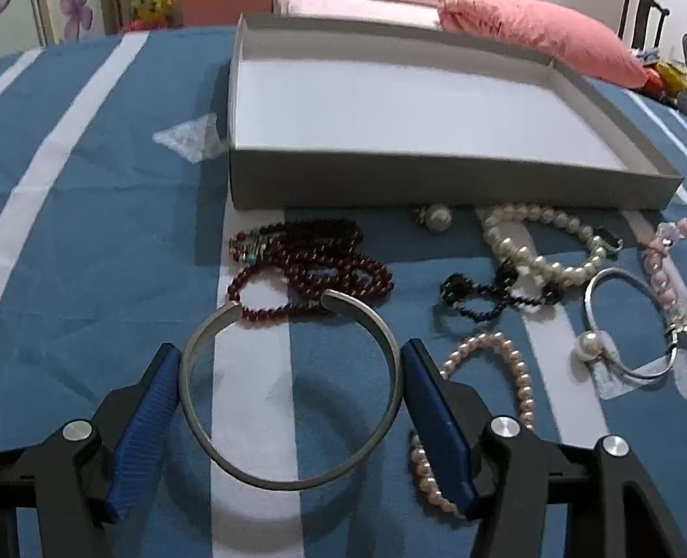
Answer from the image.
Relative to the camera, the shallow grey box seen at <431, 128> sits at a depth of twenty-five centimetres.
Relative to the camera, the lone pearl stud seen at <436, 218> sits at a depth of nineteen centimetres.
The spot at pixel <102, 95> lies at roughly twenty-four centimetres from the camera.
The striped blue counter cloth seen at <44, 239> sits fifteen centimetres from the camera.
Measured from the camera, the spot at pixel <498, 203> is twenty centimetres away.
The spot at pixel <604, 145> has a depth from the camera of twenty-nine centimetres.
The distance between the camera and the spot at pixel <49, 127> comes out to twenty-one centimetres.
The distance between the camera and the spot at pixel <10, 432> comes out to ten centimetres.
